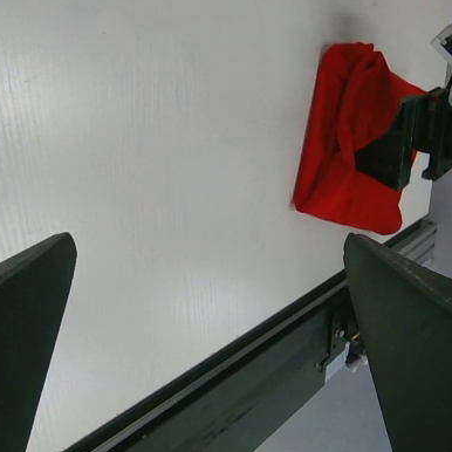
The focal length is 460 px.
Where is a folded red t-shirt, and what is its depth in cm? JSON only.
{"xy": [344, 149], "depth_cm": 50.1}
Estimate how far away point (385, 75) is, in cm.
52.7
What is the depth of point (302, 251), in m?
0.54
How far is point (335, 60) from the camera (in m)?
0.49
